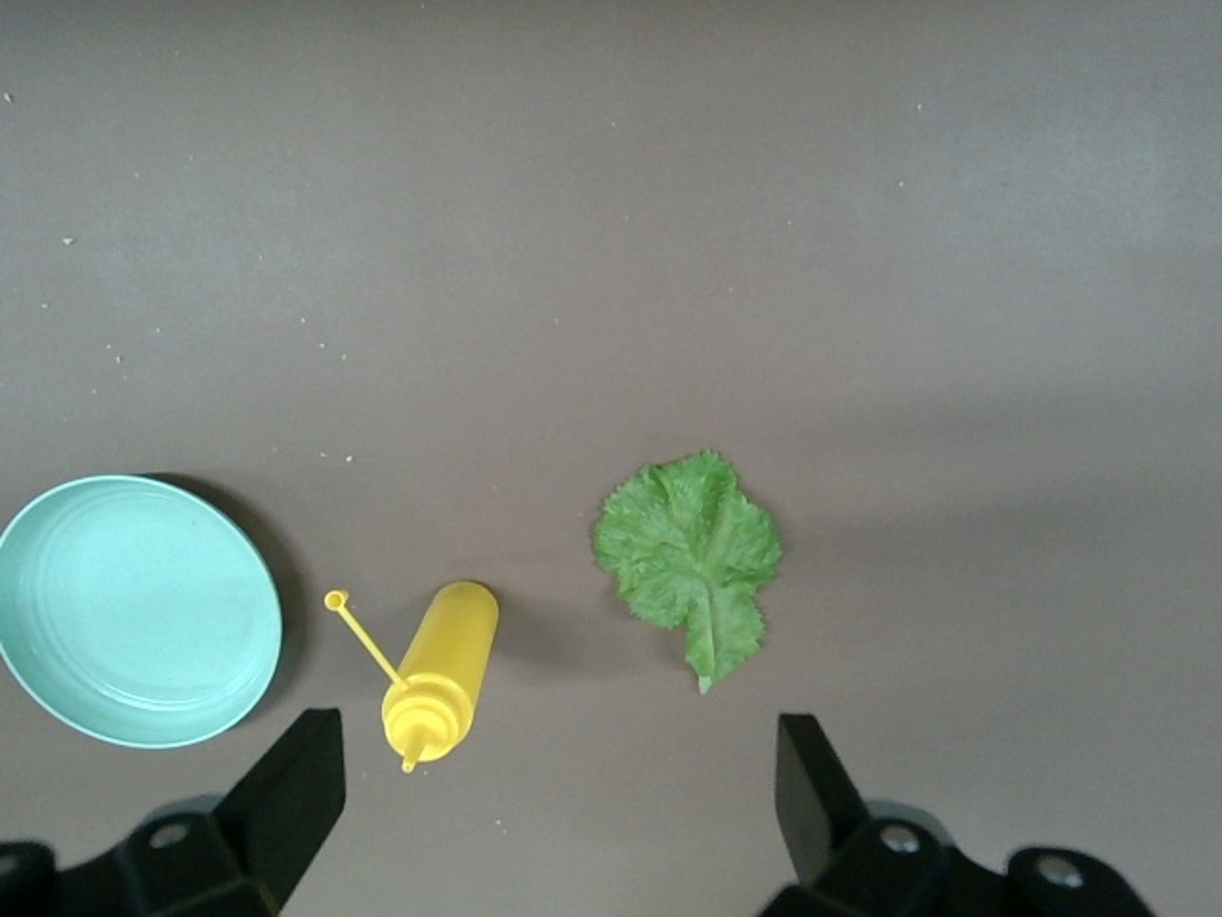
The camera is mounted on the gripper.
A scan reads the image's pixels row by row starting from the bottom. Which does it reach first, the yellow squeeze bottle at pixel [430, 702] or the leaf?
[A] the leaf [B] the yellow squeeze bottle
B
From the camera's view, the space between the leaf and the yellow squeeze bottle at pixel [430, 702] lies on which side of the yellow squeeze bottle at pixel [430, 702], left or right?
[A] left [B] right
B
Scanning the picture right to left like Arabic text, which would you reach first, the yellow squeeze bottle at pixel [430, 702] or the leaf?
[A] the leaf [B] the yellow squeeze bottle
A
